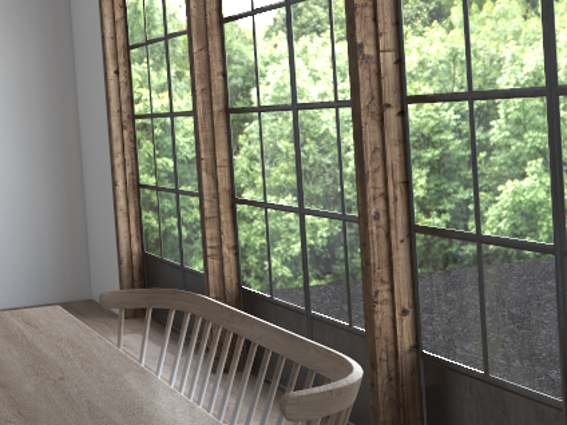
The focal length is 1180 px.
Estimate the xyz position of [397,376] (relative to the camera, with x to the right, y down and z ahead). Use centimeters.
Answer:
(38, 56, 416)

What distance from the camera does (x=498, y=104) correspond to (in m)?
3.56

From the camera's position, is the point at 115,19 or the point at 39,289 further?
the point at 39,289

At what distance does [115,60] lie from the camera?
731 cm

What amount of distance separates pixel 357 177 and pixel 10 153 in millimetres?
4463

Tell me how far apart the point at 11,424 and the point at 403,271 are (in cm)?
220

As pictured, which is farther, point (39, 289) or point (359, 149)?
point (39, 289)

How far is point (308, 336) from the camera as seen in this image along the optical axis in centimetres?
505

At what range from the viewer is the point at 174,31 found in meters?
6.40

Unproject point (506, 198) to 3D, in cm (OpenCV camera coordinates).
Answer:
(63, -4, 357)

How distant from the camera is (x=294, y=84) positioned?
16.1 feet

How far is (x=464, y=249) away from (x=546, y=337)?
0.46m

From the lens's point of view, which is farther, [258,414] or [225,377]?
[225,377]

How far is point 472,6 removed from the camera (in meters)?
3.63

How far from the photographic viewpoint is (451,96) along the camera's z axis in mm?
3785

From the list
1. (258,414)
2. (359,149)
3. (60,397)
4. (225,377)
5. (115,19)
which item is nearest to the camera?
(60,397)

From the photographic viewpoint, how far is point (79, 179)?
8.23m

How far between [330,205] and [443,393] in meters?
0.98

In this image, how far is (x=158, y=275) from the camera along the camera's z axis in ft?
23.5

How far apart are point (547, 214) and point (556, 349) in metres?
0.37

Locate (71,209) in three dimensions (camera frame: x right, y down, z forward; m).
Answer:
(-1.48, -0.02, 8.22)

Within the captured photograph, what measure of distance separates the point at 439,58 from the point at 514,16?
0.43 meters

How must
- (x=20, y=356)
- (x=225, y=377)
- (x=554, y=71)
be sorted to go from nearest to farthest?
(x=20, y=356) < (x=554, y=71) < (x=225, y=377)
